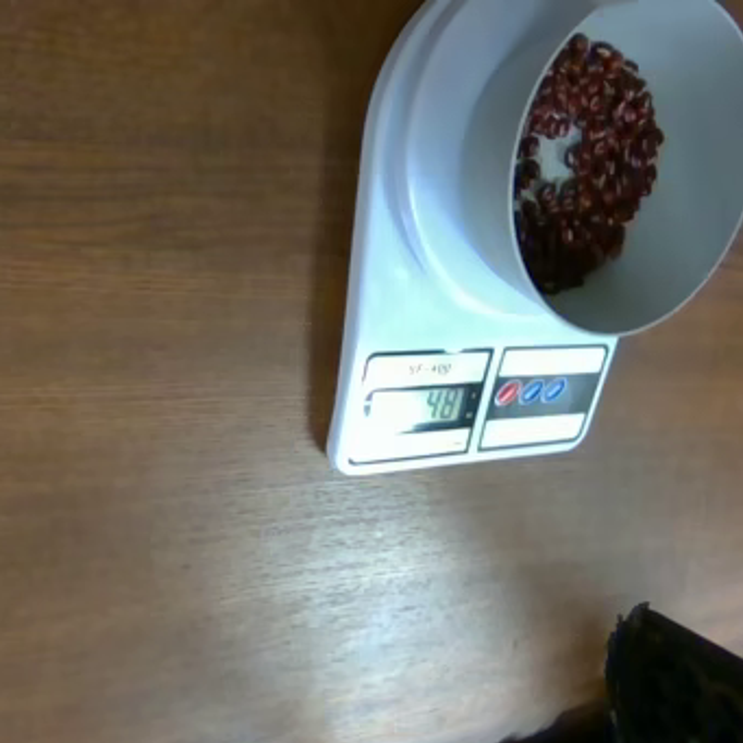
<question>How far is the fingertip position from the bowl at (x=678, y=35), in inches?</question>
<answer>About 11 inches.</answer>
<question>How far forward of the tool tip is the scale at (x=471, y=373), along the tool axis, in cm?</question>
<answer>23 centimeters in the pointing direction.</answer>
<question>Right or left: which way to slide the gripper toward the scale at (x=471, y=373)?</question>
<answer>Should be right.</answer>
